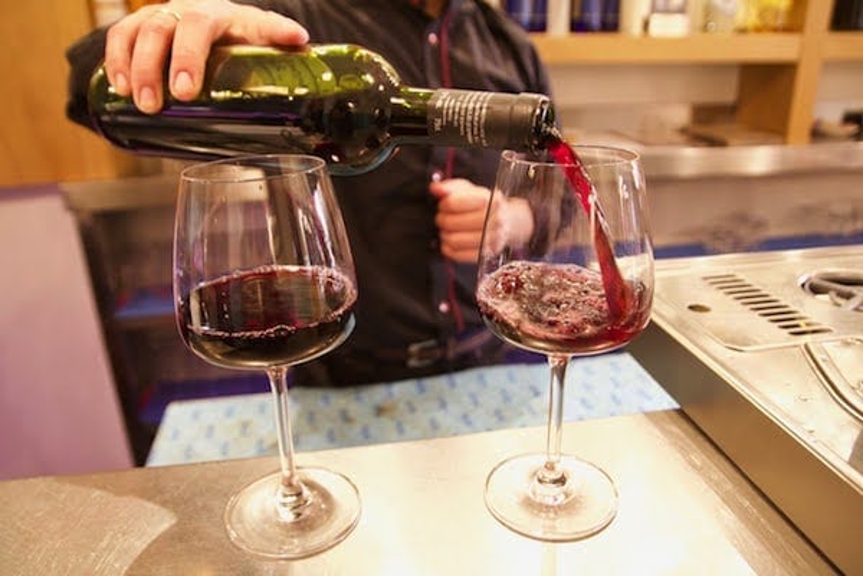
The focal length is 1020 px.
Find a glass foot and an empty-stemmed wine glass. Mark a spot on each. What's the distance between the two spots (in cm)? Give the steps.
Glass foot: pixel (551, 498), depth ≈ 59.7 cm
Empty-stemmed wine glass: pixel (269, 320), depth ≈ 56.3 cm
Offset in the image plane ≈ 19.1 cm
Depth offset = 59.7 - 56.3 = 3.4 cm
Straight-line distance = sqrt(offset in the image plane^2 + depth offset^2) = sqrt(19.1^2 + 3.4^2) = 19.4 cm
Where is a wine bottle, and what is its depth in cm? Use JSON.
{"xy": [317, 110], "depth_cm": 66.2}
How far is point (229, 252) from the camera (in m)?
0.564
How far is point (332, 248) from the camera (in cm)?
58.5
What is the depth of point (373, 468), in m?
0.624
